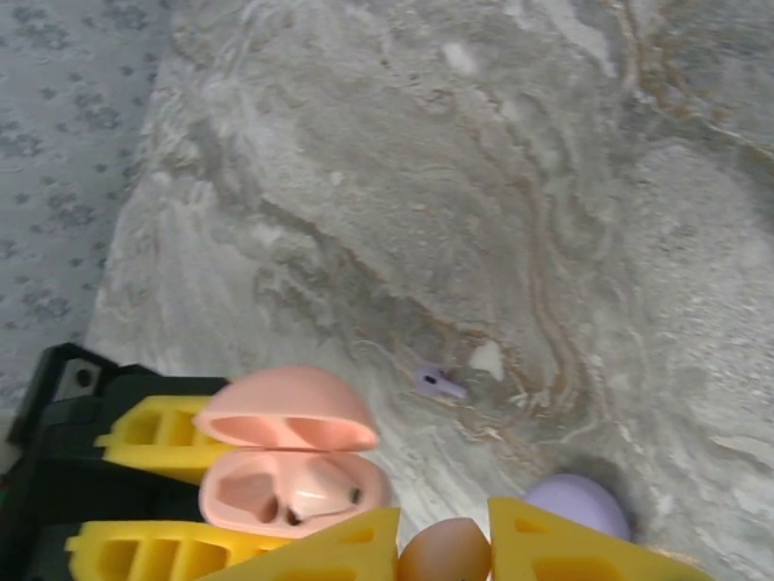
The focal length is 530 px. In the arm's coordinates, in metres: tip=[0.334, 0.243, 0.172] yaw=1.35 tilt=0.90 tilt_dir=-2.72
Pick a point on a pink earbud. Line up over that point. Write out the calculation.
Pink earbud: pixel (445, 563)
Where the gripper would land: (443, 527)
Offset right in the picture: about 0.005 m
Offset up in the picture: about -0.004 m
Picture right, in the arm's axes = (cos(yaw), sin(yaw)) = (cos(1.35), sin(1.35)) = (0.219, 0.976)
Picture up, in the arm's axes = (-sin(yaw), cos(yaw)) = (-0.976, 0.219)
Move = offset right * picture right + offset up * picture up = 0.005 * (0.219, 0.976) + (-0.004) * (-0.976, 0.219) = (0.005, 0.004) m
Target = tip + move = (0.334, 0.243) + (0.005, 0.004) = (0.339, 0.247) m
Distance to move = sqrt(0.005^2 + 0.004^2) = 0.006 m
Lined up already (within 0.02 m)? 0.006 < 0.02, so yes
